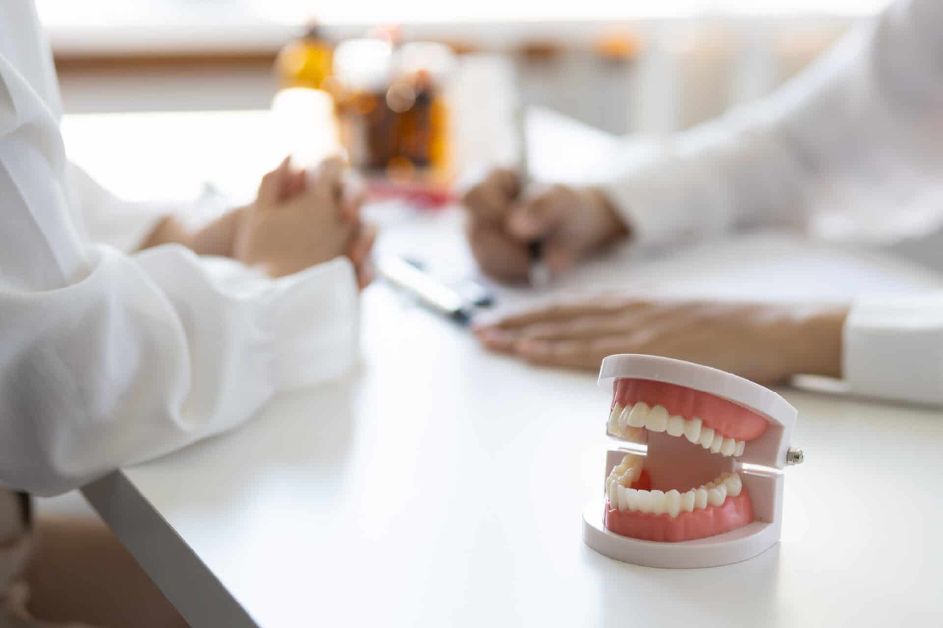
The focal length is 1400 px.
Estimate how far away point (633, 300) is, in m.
0.700
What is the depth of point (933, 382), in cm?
61.2
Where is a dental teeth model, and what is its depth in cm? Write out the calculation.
Pixel: (683, 464)
Opposite edges: (682, 566), (697, 364)
Size in the image = sqrt((697 - 682)^2 + (566 - 364)^2) = 203 px
Actual size: about 7.3 cm
Distance from the camera = focal length * actual size / size in the image = 1400 * 7.3 / 203 = 50.3 cm
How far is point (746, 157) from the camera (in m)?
0.954
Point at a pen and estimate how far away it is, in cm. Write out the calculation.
Pixel: (525, 181)
Opposite edges: (518, 105), (540, 286)
Size in the image = sqrt((540 - 518)^2 + (286 - 105)^2) = 182 px
Actual size: about 11.2 cm
Distance from the camera = focal length * actual size / size in the image = 1400 * 11.2 / 182 = 86.2 cm
